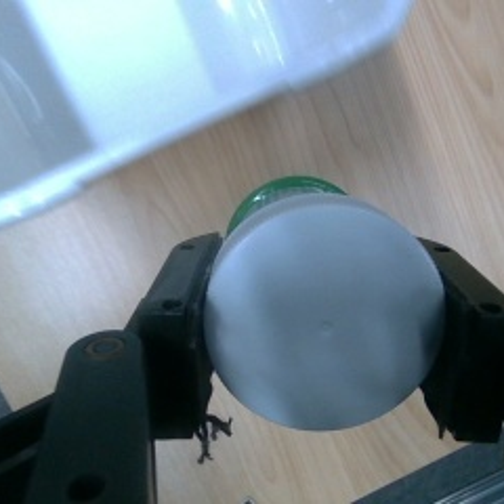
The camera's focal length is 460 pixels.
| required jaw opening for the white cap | 4.2 centimeters. |
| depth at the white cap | 7.8 centimeters. |
